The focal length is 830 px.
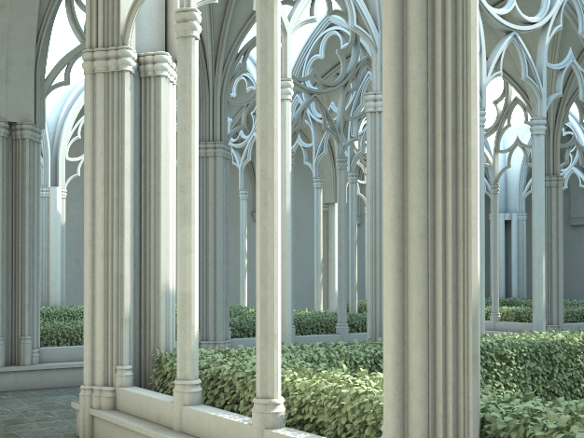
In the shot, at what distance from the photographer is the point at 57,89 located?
22.7 m

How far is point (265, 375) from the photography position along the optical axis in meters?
6.09

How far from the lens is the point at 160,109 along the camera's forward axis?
8676mm

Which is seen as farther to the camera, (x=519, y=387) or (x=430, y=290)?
(x=519, y=387)

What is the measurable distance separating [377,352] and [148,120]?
3.56 m

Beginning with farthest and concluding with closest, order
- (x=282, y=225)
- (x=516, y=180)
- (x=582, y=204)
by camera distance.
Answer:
(x=582, y=204)
(x=516, y=180)
(x=282, y=225)

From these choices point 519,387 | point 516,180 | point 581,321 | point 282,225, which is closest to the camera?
point 282,225

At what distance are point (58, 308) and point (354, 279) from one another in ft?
24.8

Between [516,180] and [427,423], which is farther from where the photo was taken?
[516,180]

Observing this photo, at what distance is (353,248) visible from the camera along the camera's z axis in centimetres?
1858

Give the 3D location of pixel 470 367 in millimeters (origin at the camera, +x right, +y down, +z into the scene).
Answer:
(970, 812, 4542)

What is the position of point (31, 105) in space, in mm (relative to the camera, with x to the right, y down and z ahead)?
(-4010, -1746, 12598)

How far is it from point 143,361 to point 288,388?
2.59 metres

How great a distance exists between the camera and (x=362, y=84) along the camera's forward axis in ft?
60.5

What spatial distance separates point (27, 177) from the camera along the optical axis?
12.4 meters

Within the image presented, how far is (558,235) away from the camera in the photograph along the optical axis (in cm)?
1975

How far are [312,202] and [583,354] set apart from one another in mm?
20894

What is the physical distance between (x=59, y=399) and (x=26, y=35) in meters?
5.53

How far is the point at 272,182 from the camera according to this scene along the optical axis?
618 centimetres

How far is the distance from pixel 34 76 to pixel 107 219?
5.35 meters

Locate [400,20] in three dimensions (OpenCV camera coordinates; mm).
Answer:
(604, -1107, 4762)

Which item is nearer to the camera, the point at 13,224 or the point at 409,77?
the point at 409,77

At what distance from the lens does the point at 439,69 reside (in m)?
4.70
